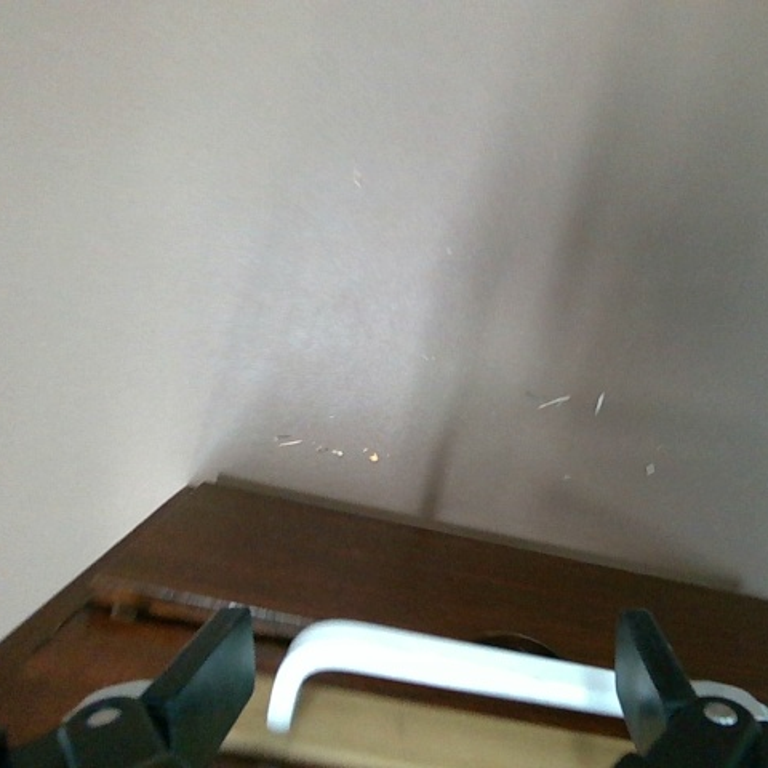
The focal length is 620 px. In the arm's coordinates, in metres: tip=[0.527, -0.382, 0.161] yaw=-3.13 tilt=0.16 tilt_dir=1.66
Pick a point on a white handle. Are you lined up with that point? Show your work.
White handle: at (437, 664)
Where the gripper would land: (449, 432)
Offset right in the image ≈ 0.000 m
Offset up in the image ≈ -0.023 m
Image right, in the arm's axes = (cos(yaw), sin(yaw)) = (cos(-3.13), sin(-3.13)) = (-1.000, -0.012)
Image up, in the arm's axes = (-sin(yaw), cos(yaw)) = (0.012, -1.000)
Move = offset right · image right + offset up · image up = 0.000 · (-1.000, -0.012) + (-0.023) · (0.012, -1.000) = (0.000, 0.023) m
New position = tip + move = (0.527, -0.382) + (0.000, 0.023) = (0.527, -0.359) m
Length of the move = √(0.000² + 0.023²) = 0.023 m
Lined up (within 0.02 m)? 0.023 ≥ 0.02, so no
